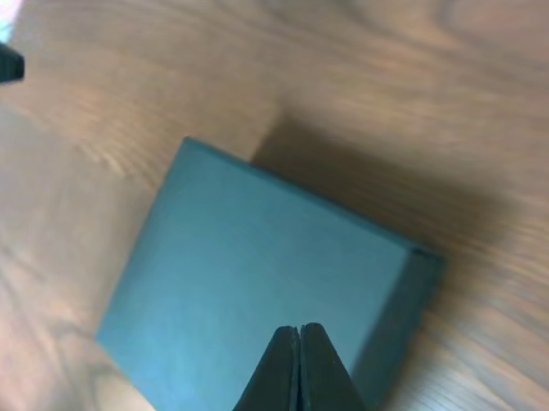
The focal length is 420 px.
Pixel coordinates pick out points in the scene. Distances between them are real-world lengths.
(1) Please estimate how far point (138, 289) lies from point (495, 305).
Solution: 10.1 inches
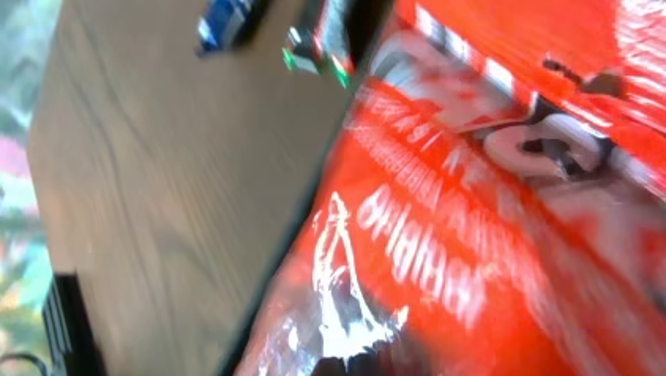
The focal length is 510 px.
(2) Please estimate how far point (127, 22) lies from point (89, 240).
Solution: 8.8 inches
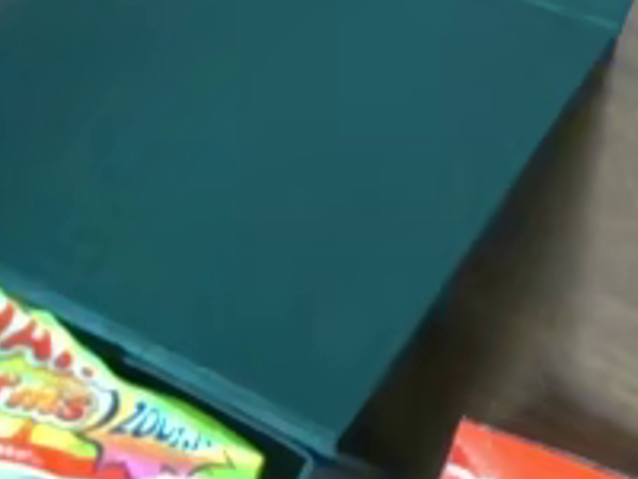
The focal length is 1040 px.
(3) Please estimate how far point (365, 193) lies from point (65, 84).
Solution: 4.2 inches
